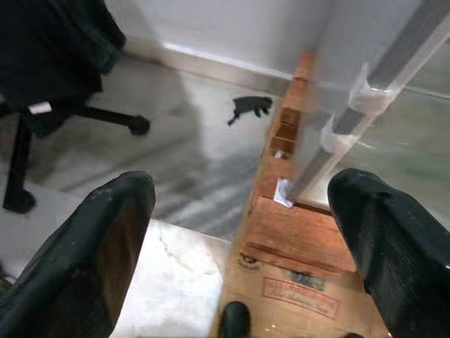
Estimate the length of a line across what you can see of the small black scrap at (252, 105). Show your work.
Actual size ≈ 12.5 cm
Endpoints: (233, 111), (272, 100)
Size in the image = sqrt((272 - 233)^2 + (111 - 100)^2) = 41 px
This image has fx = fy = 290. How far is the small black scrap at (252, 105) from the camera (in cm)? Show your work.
Depth = focal length * actual size / size in the image = 290 * 12.5 / 41 = 88.4 cm
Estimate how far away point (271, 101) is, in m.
0.872
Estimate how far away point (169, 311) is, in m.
0.649
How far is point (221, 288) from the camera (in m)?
0.672
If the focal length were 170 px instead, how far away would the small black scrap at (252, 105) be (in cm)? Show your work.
Depth = focal length * actual size / size in the image = 170 * 12.5 / 41 = 51.8 cm
